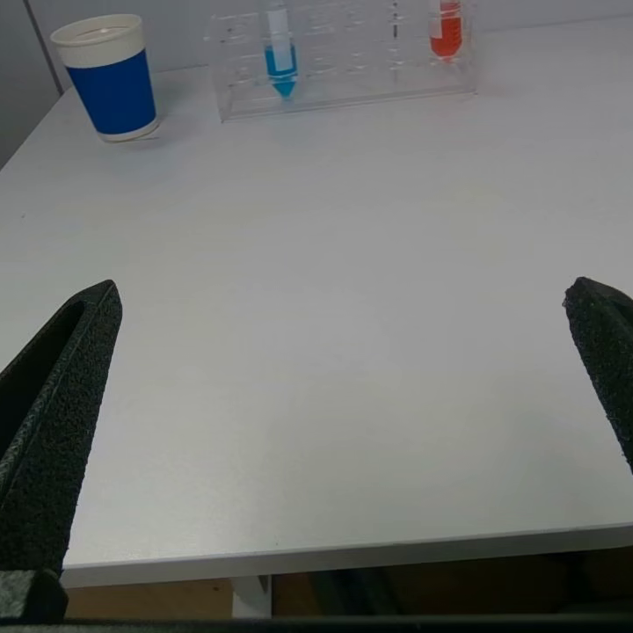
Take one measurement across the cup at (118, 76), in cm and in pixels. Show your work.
Physical size ≈ 6.6 cm
Opposite edges: (74, 84), (149, 72)
Size in pixels = √((149 − 74)² + (84 − 72)²) = 76 px
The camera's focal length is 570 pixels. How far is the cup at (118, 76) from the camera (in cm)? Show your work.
Depth = focal length × physical size ÷ size in pixels = 570 × 6.6 ÷ 76 = 49.5 cm
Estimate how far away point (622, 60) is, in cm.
55.5
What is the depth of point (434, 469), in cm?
23.6
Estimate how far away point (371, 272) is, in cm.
34.0
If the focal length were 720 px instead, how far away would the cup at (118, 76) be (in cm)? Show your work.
Depth = focal length × physical size ÷ size in pixels = 720 × 6.6 ÷ 76 = 62.5 cm
